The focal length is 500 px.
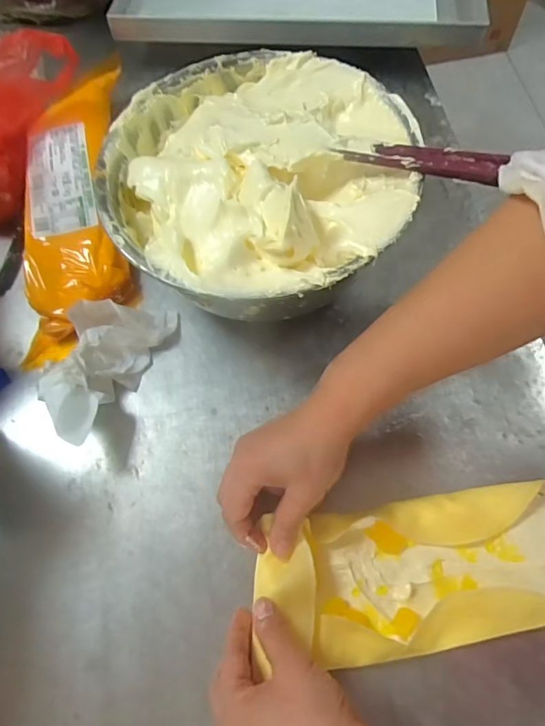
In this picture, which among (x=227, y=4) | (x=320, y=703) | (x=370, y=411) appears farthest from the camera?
(x=227, y=4)

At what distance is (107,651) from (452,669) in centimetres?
24.6

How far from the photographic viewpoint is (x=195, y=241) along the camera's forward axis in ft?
1.285

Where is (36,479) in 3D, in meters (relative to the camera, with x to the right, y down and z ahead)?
(-0.195, 0.096, 0.410)

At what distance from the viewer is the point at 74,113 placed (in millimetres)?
538

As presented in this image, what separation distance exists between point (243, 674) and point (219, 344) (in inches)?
10.42

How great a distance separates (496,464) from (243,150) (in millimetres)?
329

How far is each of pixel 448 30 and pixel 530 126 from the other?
112.5 centimetres

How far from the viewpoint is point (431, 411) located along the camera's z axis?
42.6 cm

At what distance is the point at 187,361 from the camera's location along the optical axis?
45.8 cm

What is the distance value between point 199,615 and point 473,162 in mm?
400

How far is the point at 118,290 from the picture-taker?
18.56 inches

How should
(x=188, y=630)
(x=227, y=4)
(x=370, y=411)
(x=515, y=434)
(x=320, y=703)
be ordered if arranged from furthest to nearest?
(x=227, y=4)
(x=515, y=434)
(x=188, y=630)
(x=370, y=411)
(x=320, y=703)

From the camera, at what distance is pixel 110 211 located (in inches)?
15.42

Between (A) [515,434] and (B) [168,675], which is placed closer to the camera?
(B) [168,675]

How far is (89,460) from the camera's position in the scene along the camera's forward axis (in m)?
0.419

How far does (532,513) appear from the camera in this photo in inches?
14.99

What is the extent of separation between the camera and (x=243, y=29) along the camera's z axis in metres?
0.569

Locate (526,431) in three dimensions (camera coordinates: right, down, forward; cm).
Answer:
(21.2, 5.7, 41.5)

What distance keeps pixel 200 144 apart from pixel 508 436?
356 millimetres

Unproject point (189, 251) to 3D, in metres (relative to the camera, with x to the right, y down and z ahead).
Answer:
(-0.065, -0.088, 0.391)

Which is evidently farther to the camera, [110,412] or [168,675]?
[110,412]

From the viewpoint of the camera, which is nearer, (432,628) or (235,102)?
(432,628)
